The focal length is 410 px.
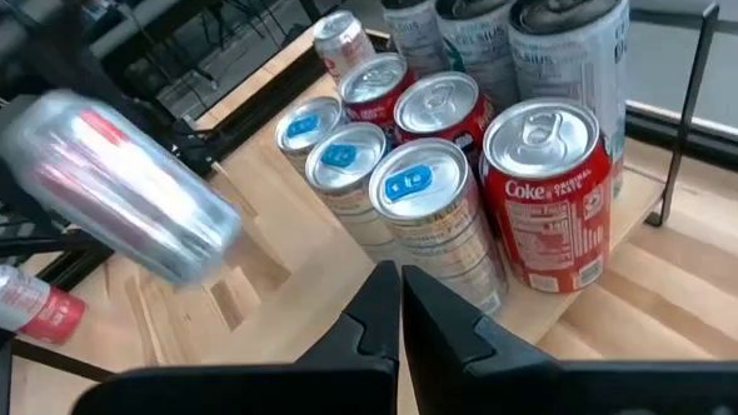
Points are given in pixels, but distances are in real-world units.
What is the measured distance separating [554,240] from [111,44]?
0.981m

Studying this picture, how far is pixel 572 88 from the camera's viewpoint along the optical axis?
8.37 inches

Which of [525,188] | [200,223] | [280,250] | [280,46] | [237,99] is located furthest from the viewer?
[280,46]

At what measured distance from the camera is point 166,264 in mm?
244

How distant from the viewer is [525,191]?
7.76 inches

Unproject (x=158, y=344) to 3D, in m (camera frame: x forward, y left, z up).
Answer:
(0.464, 0.244, -0.158)

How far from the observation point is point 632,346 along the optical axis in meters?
0.276

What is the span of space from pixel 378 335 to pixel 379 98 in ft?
0.774

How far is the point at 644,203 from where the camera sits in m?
0.288

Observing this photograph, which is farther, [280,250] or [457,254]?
[280,250]

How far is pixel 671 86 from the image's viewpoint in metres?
1.425

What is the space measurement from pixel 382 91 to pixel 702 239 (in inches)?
10.26

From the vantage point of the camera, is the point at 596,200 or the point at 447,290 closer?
the point at 447,290

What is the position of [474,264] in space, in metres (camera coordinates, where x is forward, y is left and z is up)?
(0.228, -0.059, -0.032)

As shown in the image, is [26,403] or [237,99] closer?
[26,403]

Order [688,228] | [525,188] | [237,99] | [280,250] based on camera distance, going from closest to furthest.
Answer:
1. [525,188]
2. [688,228]
3. [280,250]
4. [237,99]

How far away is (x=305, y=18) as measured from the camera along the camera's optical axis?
10.098ft

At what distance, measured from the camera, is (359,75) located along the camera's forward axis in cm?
31.0

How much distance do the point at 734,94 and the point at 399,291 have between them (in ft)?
5.765

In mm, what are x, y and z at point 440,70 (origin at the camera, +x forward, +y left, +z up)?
(306, -54, 103)

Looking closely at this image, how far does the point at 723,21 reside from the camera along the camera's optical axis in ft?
4.989

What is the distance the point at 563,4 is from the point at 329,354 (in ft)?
0.718

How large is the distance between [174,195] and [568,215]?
0.710 feet
